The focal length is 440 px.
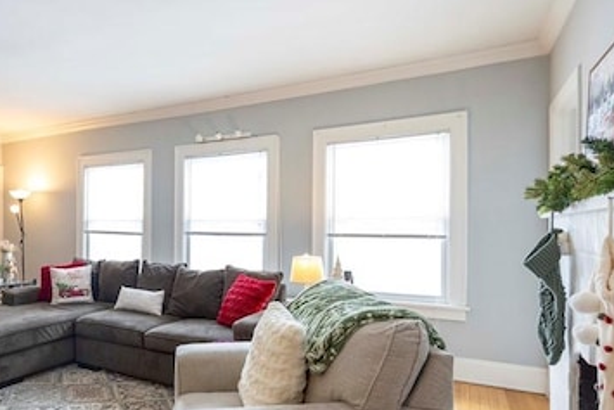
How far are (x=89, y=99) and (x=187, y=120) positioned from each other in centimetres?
105

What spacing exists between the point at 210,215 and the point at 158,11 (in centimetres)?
234

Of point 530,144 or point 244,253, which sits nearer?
point 530,144

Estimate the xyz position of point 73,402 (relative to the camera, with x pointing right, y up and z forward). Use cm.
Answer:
(-155, -131, 262)

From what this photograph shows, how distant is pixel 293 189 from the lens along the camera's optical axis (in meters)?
4.24

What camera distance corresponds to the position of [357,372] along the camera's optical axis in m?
1.49

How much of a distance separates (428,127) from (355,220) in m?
0.94

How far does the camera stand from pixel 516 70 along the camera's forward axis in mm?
3687

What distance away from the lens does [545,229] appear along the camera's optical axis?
11.7 ft

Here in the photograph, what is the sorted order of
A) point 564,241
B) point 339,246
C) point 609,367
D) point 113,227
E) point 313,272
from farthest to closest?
point 113,227, point 339,246, point 313,272, point 564,241, point 609,367

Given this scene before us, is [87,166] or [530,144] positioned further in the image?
[87,166]

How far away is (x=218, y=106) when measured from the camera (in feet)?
15.0

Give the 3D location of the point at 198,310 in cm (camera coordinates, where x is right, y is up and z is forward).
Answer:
(-91, -87, 347)

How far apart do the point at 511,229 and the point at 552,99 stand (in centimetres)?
93

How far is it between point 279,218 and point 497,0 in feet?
7.55

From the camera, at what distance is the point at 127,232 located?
500 cm

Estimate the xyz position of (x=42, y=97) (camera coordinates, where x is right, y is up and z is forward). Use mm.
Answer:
(-2709, 1102, 4141)

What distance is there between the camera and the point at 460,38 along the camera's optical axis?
3.46 meters

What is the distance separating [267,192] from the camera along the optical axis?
4.34 metres

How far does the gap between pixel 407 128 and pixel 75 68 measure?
279cm

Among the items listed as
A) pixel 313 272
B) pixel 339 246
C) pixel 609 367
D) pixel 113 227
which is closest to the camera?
pixel 609 367

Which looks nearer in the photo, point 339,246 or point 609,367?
point 609,367

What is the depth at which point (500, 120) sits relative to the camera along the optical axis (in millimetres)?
3702
